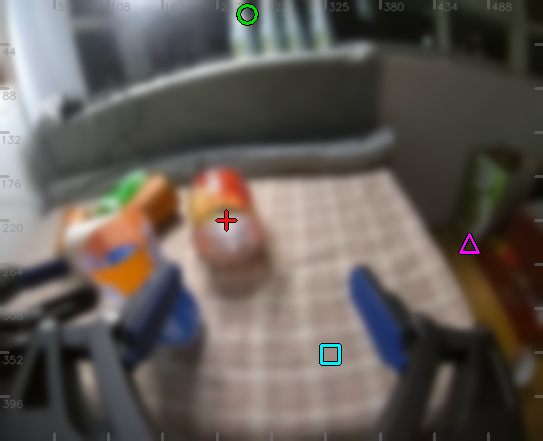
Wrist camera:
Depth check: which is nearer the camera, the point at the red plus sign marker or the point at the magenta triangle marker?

point at the red plus sign marker

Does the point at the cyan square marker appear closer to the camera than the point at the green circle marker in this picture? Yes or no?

yes

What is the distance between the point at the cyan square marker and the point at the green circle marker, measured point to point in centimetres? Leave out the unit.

63.4

